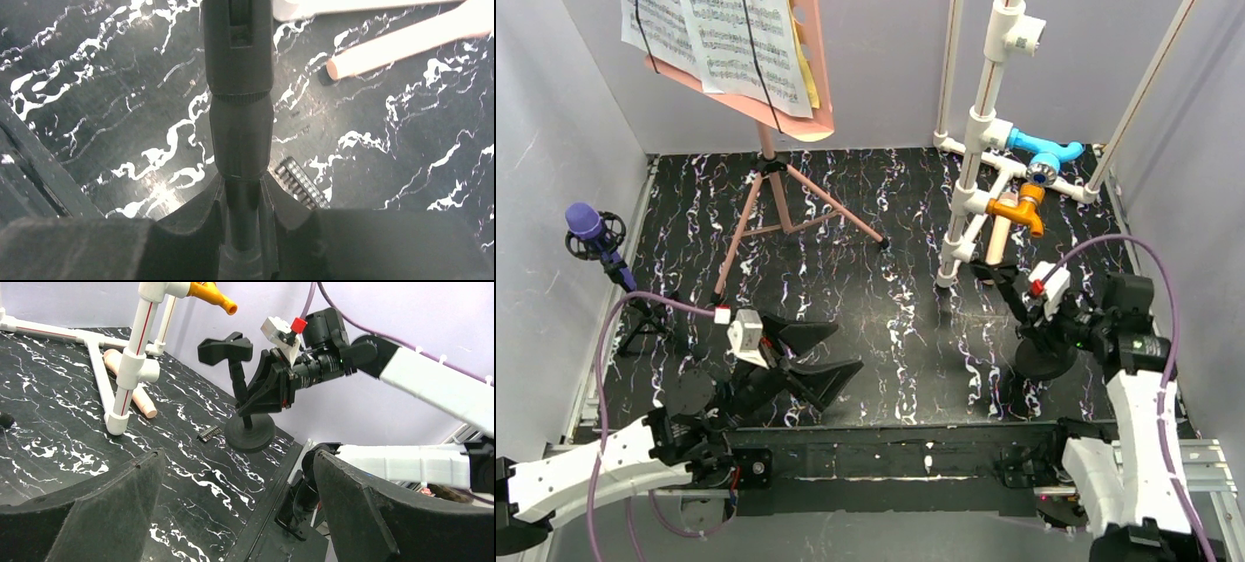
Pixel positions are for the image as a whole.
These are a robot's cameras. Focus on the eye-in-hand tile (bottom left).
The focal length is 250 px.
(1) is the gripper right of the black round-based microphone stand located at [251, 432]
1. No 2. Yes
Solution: 1
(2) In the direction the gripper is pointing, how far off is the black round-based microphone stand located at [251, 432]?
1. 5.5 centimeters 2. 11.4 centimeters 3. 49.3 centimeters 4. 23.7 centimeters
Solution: 4
